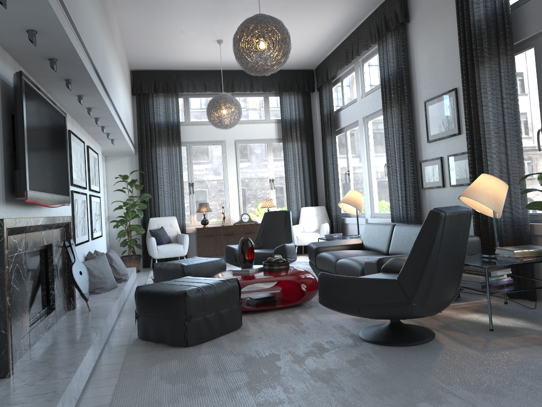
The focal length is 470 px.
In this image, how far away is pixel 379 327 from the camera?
3029mm

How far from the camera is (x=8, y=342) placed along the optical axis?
2261 millimetres

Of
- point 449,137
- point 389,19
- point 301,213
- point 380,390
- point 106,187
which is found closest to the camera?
point 380,390

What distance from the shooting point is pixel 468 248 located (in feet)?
12.4

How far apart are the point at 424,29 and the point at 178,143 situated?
4390 mm

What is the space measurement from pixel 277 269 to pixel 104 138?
3.13 metres

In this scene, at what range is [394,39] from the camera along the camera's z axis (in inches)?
223

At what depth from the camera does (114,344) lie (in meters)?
3.28

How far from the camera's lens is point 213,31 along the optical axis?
639cm

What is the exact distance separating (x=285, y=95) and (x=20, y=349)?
651 cm

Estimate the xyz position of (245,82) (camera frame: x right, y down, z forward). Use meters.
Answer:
(-0.44, -1.77, 8.18)

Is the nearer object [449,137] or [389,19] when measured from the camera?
[449,137]

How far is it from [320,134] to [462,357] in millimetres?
6361

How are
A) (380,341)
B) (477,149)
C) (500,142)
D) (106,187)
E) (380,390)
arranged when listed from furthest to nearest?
(106,187) → (477,149) → (500,142) → (380,341) → (380,390)

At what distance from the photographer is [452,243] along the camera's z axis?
2664 mm

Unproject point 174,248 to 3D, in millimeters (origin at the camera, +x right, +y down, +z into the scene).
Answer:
(-1467, 970, 7162)

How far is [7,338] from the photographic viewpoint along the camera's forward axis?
7.43 feet

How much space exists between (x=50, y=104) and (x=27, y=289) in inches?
49.7

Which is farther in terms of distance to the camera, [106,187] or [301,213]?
[301,213]

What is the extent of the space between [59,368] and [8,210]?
908 mm

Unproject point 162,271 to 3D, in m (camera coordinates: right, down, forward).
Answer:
(-1.11, 0.88, 4.80)

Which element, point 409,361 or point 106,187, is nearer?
point 409,361

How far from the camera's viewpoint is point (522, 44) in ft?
12.6
